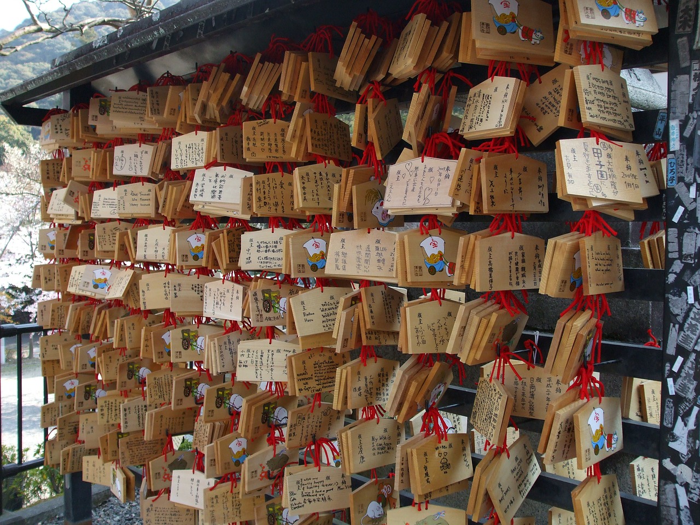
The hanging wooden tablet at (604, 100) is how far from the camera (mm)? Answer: 1386
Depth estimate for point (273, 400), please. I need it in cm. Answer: 202.3
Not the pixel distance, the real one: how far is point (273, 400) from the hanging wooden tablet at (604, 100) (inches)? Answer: 41.4
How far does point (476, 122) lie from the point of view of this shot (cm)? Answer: 147.0
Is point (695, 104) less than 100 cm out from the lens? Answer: no
